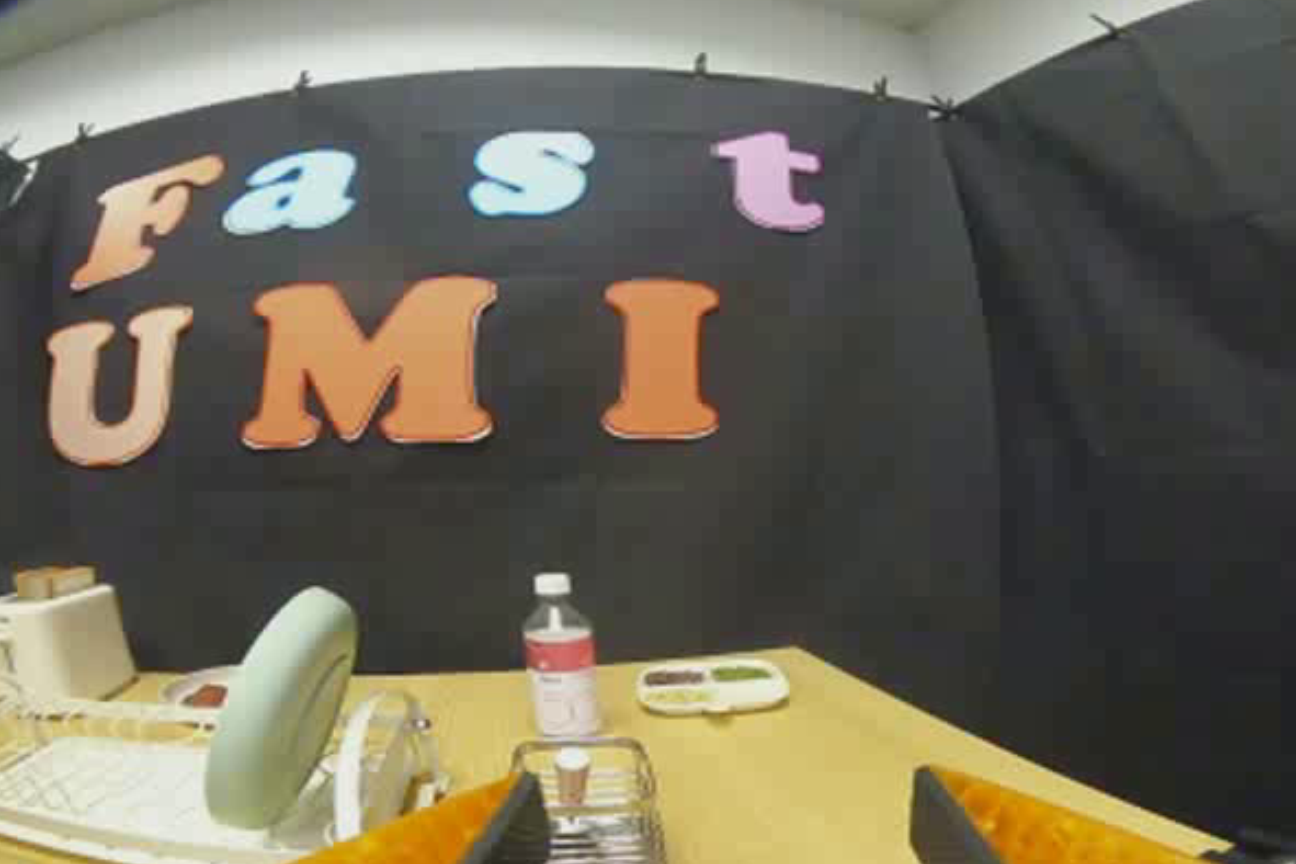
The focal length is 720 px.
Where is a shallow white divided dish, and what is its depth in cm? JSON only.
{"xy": [711, 685], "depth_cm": 74.8}
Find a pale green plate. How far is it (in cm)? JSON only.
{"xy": [279, 705], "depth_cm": 28.7}
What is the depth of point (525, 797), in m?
0.134
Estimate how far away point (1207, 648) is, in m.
0.719
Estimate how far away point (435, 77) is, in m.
0.852
